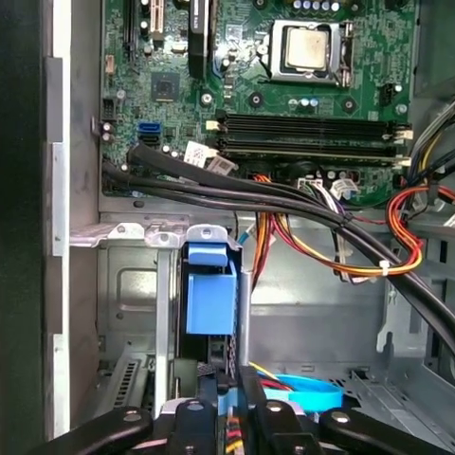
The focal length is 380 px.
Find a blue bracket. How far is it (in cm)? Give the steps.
Location: (211, 291)
Edges: (211, 335), (213, 244)
Size in pixels = √((213 − 211)² + (335 − 244)²) = 91 px
Real size ≈ 4.1 cm
Depth = focal length × real size / size in pixels = 380 × 4.1 / 91 = 17.1 cm
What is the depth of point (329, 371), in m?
0.338
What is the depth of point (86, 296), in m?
0.280
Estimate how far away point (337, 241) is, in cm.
25.8
